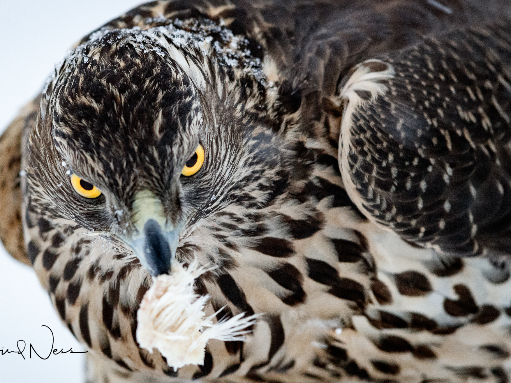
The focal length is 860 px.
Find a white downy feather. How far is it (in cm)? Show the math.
Pixel: (183, 318)
Edges: (142, 299), (243, 340)
Size in the image = √((243 - 142)² + (340 - 299)²) = 109 px
Real size ≈ 3.6 cm
Distance from the camera = focal length · real size / size in the image = 860 · 3.6 / 109 = 28.4 cm
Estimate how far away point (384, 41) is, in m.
0.323
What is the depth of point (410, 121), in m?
0.297
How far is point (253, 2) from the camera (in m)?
0.341
